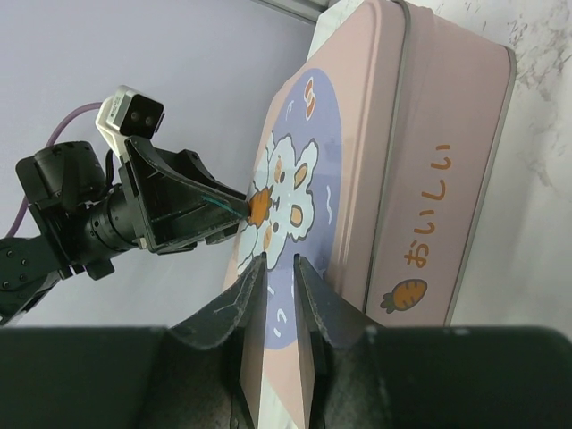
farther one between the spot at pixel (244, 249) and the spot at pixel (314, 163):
the spot at pixel (244, 249)
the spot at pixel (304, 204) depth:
17.7 cm
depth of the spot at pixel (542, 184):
12.7 cm
